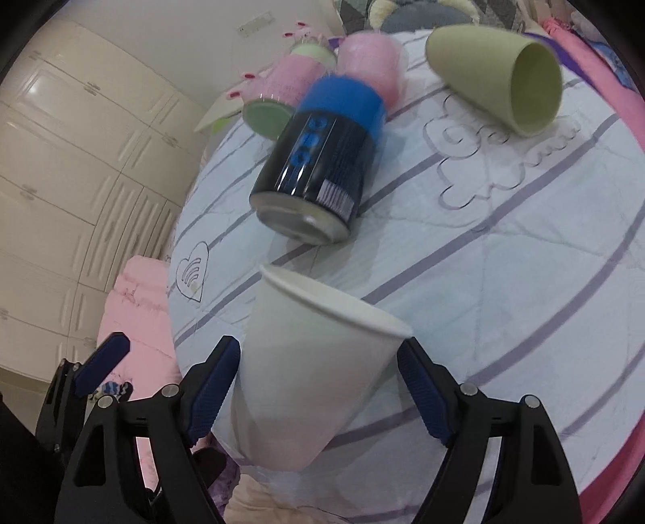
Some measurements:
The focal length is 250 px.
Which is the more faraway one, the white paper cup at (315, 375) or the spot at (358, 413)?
spot at (358, 413)
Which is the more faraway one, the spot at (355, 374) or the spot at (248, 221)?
spot at (248, 221)
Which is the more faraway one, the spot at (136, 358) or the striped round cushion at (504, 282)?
spot at (136, 358)
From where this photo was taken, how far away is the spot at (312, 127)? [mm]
122
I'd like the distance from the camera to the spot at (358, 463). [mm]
107
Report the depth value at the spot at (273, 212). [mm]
131
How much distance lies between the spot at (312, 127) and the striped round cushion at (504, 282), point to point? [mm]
132
